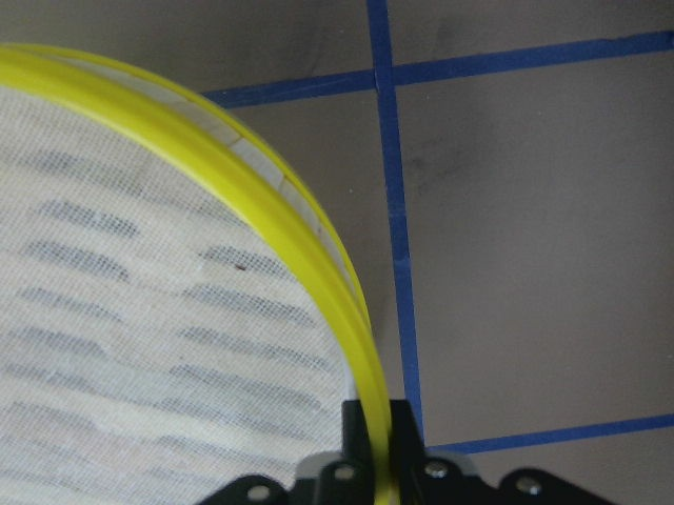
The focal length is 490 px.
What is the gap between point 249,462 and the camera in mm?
178

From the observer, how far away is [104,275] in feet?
0.496

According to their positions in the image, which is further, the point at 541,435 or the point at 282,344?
the point at 541,435

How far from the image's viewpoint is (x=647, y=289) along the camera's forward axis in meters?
0.294

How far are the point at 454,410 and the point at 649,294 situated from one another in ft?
0.457

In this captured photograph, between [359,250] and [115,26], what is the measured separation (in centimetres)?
17.1

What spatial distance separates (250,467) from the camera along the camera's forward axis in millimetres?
178

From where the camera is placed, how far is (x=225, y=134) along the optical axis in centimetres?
12.4

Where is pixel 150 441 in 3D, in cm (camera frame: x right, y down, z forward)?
(-6.9, 6.9, 17.4)

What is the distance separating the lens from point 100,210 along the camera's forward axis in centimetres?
14.3

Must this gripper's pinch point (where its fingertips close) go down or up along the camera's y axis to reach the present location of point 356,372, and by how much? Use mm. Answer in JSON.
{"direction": "up", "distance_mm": 27}

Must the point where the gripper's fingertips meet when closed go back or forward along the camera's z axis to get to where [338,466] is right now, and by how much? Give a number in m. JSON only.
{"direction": "back", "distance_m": 0.045}

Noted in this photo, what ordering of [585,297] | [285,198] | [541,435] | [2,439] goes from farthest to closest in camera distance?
1. [541,435]
2. [585,297]
3. [2,439]
4. [285,198]

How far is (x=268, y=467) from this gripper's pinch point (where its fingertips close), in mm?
47

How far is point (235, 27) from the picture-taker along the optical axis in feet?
0.800

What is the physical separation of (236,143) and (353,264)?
0.546 feet

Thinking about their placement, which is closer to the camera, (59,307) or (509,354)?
(59,307)

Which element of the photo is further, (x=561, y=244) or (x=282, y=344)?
(x=561, y=244)

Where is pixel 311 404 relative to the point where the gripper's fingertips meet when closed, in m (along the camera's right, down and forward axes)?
(-0.022, -0.007, 0.005)

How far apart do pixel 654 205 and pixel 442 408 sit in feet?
0.575

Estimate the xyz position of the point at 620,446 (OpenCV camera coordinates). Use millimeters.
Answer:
(188, 134, 327)

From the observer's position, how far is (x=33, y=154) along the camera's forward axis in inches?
5.43

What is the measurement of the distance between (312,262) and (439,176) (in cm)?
16.8

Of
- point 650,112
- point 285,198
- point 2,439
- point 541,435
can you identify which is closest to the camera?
point 285,198

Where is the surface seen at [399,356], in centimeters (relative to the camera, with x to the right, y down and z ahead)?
(3.5, 6.6, 30.1)

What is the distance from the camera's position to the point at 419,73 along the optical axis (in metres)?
0.253

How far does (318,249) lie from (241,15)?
0.570ft
